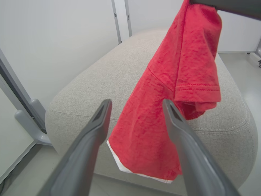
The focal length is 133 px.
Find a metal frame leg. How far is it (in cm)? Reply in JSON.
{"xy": [32, 125], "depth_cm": 58.4}
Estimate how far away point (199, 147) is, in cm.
6.3
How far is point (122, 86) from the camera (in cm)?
35.2
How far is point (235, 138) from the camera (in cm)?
23.5
